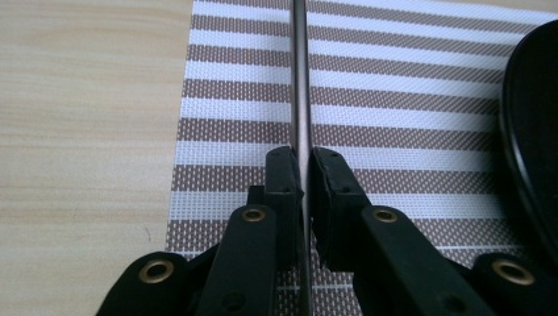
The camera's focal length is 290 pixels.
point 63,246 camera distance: 10 centimetres
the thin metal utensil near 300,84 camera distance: 11 centimetres
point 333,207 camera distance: 8 centimetres
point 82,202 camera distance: 11 centimetres
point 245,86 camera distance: 14 centimetres
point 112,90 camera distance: 13 centimetres
